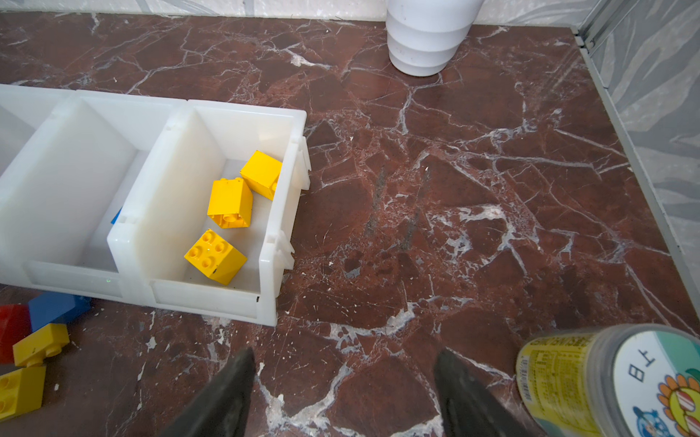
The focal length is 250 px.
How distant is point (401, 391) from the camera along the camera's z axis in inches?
8.56

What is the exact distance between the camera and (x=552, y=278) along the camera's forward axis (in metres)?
0.26

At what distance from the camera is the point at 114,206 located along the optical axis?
278 millimetres

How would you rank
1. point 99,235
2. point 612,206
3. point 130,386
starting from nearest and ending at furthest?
point 130,386, point 99,235, point 612,206

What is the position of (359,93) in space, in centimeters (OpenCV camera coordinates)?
(1.2, -16.9, 35.8)

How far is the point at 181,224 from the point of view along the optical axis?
234 mm

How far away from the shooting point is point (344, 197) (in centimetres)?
29.1

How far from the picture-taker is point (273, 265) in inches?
7.19

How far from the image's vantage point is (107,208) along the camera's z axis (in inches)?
10.88

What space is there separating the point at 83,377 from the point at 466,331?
35.6cm

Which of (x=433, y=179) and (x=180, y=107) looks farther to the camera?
(x=433, y=179)

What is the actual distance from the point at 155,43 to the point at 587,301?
67.3cm

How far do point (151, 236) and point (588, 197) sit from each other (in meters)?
0.45

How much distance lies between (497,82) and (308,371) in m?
0.43

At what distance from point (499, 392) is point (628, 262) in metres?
0.19

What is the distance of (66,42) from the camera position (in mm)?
400

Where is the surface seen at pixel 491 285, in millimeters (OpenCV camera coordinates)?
(142, 64, 255)

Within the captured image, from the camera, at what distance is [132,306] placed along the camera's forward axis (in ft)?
0.78

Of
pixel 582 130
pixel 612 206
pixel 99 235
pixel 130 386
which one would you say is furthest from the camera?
pixel 582 130

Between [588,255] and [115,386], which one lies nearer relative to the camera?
[115,386]

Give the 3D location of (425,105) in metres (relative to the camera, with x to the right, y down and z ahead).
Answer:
(0.104, -0.147, 0.350)

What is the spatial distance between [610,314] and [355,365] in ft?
0.82

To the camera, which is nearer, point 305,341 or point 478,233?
point 305,341
